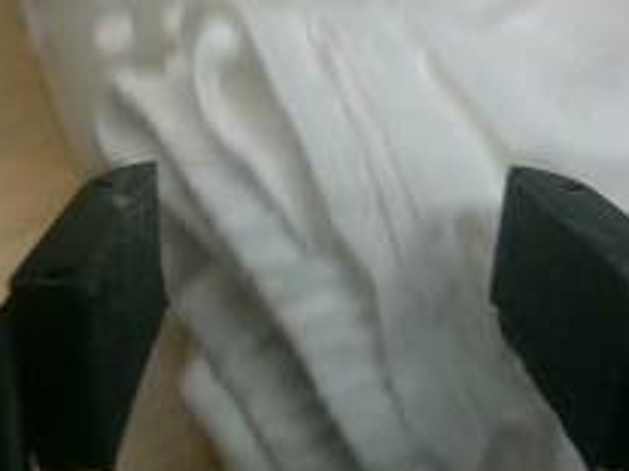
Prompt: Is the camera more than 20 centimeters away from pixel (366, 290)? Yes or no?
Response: no

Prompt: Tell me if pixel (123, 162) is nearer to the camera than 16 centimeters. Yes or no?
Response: yes

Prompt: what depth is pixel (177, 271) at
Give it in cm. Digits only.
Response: 10.9

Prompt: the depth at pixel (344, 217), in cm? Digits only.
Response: 9.9

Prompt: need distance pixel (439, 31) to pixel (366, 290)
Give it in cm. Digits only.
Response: 6.0

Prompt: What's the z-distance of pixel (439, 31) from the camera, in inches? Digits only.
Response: 5.1

